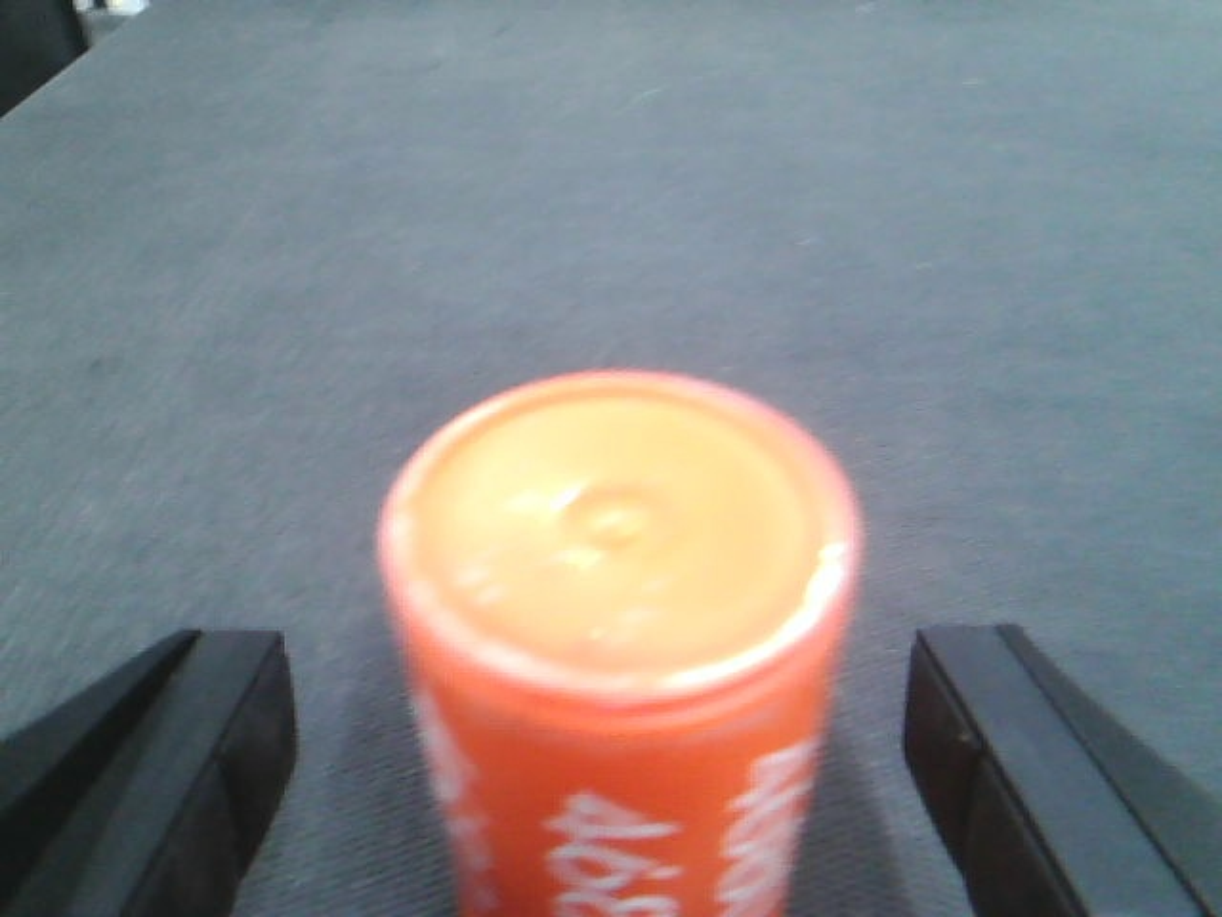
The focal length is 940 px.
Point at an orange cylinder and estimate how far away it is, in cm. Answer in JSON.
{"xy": [617, 553], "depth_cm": 9.4}
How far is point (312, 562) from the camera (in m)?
0.192
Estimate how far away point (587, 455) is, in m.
0.105
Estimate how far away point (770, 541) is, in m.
0.096
